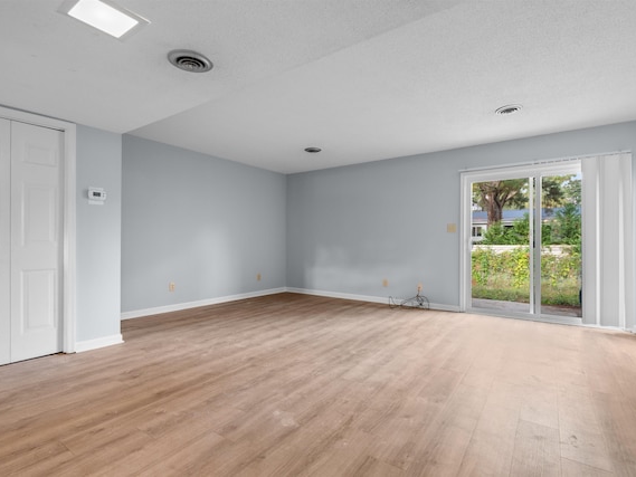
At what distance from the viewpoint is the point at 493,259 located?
16.7 feet

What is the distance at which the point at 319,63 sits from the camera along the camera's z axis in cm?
273

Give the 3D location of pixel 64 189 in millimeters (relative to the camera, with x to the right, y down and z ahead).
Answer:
(-2577, -501, 3377)

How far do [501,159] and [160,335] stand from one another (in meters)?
5.34

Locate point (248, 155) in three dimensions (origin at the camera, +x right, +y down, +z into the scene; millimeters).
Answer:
(-1240, -1489, 5879)

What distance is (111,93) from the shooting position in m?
2.74

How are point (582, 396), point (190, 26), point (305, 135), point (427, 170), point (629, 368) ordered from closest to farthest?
point (190, 26) → point (582, 396) → point (629, 368) → point (305, 135) → point (427, 170)

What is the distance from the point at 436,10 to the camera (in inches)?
66.1

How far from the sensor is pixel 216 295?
5.96 meters

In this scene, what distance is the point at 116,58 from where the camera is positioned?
7.34 feet

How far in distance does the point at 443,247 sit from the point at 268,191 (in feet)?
12.3

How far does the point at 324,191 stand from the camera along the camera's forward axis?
270 inches

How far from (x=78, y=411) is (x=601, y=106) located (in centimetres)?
560

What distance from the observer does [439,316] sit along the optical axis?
4.89m

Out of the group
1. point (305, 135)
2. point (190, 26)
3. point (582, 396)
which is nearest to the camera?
point (190, 26)

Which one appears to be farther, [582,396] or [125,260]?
[125,260]

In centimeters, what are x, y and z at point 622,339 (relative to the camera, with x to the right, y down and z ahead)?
(357, 118, 372)

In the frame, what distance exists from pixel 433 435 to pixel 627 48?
3.16 meters

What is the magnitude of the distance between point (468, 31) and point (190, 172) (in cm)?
465

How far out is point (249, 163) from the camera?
6479 millimetres

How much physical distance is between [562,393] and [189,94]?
3799 millimetres

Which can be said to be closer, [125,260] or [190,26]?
[190,26]
